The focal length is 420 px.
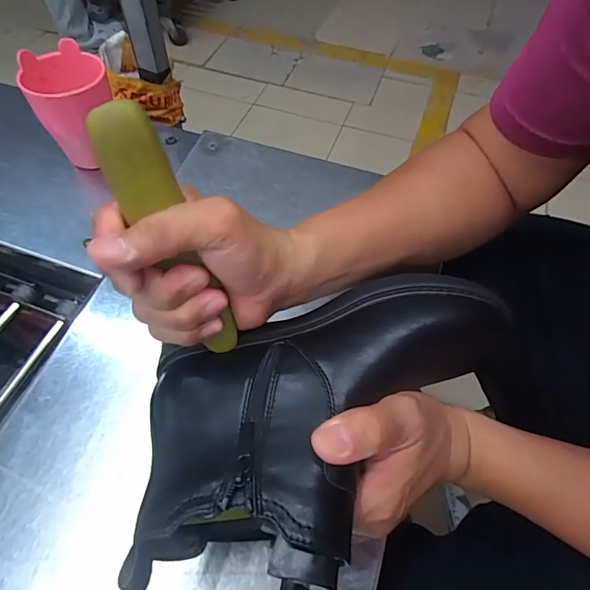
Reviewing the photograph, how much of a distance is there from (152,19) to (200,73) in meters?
1.57

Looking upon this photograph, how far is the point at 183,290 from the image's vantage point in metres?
0.23

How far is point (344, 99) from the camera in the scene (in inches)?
71.82

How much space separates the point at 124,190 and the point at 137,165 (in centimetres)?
1.5

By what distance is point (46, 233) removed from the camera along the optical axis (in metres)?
0.42

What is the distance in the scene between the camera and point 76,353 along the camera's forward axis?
13.90 inches

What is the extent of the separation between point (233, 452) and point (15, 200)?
0.39 m

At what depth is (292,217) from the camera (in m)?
0.44

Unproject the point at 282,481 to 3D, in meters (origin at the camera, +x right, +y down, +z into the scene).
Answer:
(-0.007, 0.096, 0.217)

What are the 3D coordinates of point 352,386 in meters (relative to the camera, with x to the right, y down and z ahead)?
(0.035, 0.056, 0.262)

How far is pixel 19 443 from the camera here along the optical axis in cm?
31.7

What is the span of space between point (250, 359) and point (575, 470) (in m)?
0.21

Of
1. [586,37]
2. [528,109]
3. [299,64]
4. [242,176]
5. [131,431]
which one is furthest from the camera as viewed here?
[299,64]

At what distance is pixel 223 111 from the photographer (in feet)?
6.02

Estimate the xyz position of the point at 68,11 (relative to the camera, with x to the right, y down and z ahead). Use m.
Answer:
(-0.964, -1.206, 1.749)

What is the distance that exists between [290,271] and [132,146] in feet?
0.37

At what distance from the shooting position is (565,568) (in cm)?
32.7

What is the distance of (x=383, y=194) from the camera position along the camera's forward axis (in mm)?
320

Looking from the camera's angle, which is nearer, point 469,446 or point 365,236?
point 469,446

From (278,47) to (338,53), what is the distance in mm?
293

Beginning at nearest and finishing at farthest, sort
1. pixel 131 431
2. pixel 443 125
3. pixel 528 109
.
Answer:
pixel 528 109 → pixel 131 431 → pixel 443 125

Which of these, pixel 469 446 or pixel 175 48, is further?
pixel 175 48

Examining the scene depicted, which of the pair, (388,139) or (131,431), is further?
(388,139)
